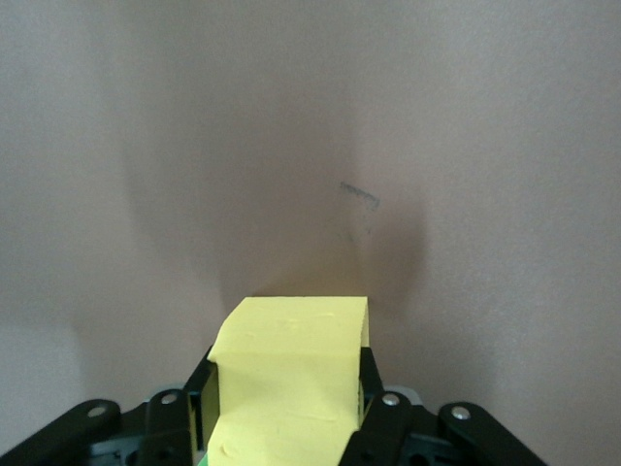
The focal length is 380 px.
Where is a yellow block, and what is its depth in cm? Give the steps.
Location: (285, 353)
Edges: (219, 381), (357, 381)
Size in the image = 357 − 219 = 138 px
Actual size ≈ 5.0 cm
Distance = focal length × actual size ÷ size in the image = 380 × 5.0 ÷ 138 = 13.8 cm
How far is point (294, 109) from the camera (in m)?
0.17
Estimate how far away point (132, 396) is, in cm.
22.2
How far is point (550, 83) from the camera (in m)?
0.15
